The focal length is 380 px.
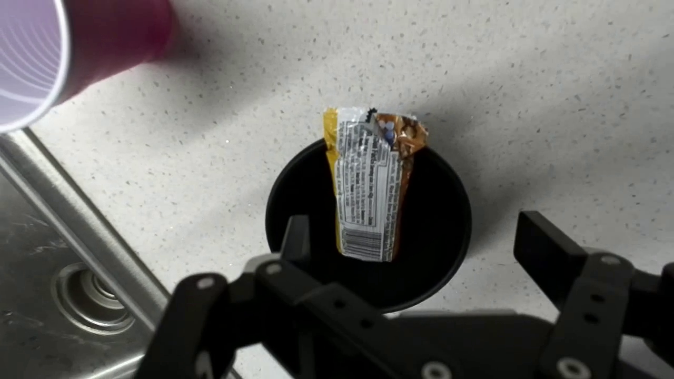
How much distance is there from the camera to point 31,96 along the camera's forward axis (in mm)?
188

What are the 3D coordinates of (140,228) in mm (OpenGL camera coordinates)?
(-162, -35, -312)

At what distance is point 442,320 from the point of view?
0.09m

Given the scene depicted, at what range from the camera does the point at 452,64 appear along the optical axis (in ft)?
0.81

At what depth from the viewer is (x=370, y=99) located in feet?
0.85

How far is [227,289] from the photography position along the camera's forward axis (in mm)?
107

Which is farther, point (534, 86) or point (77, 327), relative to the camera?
point (77, 327)

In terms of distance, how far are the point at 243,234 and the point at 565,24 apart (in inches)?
10.43

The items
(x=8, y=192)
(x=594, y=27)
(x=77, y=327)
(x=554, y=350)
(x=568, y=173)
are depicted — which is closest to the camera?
(x=554, y=350)

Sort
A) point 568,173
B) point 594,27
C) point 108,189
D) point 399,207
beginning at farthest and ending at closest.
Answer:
point 108,189 > point 568,173 > point 594,27 > point 399,207

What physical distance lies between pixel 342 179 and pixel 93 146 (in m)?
0.20

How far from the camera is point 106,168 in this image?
29.4cm

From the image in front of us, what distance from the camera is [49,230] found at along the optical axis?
48.0 cm

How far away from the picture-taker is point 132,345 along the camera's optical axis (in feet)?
1.77

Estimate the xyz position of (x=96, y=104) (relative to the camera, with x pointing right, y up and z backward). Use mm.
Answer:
(-174, 58, -275)

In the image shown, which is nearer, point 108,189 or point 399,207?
point 399,207

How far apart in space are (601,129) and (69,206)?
0.40 m

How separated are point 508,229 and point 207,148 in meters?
0.23

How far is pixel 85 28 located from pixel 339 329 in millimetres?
154

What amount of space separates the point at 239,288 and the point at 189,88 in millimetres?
195

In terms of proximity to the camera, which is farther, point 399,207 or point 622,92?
point 622,92

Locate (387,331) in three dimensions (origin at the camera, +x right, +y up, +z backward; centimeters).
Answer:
(1.0, -3.0, -8.0)

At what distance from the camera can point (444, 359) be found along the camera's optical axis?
7.1cm
